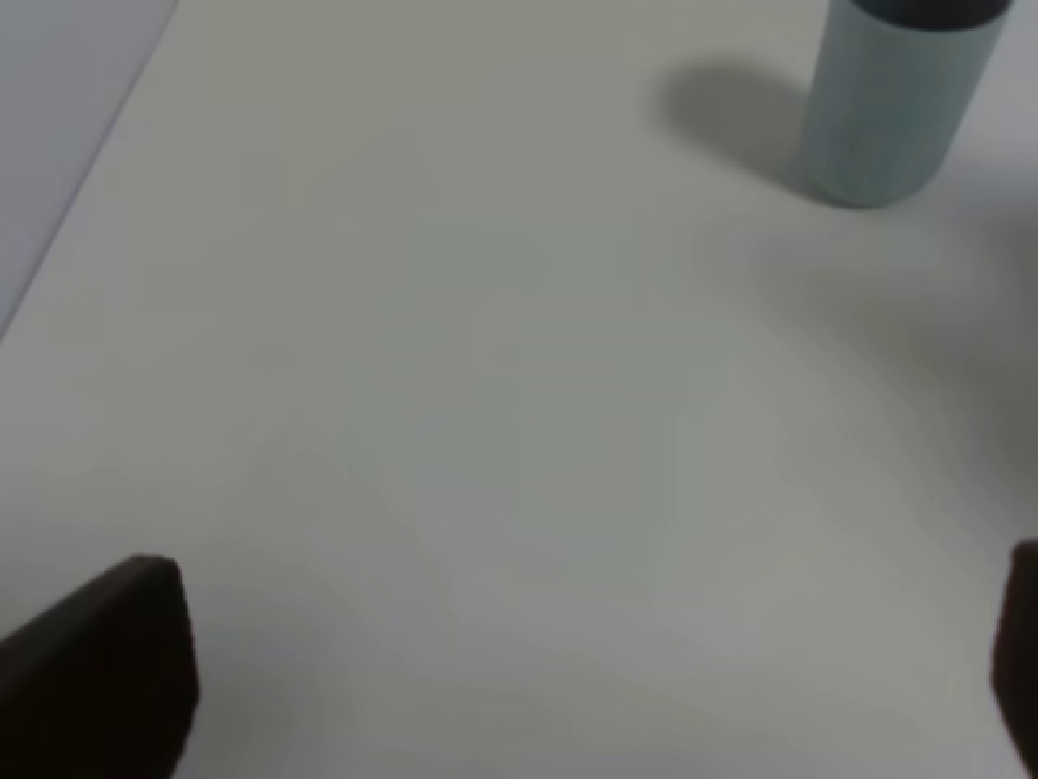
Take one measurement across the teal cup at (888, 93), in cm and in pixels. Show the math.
Real size ≈ 5.8 cm
Endpoints: (814, 77), (964, 111)
Apparent size = √((964 - 814)² + (111 - 77)²) = 154 px
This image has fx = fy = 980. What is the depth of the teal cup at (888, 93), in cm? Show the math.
Depth = focal length × real size / apparent size = 980 × 5.8 / 154 = 36.9 cm
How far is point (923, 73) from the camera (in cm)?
36.0
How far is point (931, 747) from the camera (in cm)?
29.5
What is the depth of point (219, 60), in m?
0.525
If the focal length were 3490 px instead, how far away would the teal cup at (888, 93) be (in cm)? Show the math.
Depth = focal length × real size / apparent size = 3490 × 5.8 / 154 = 131.4 cm
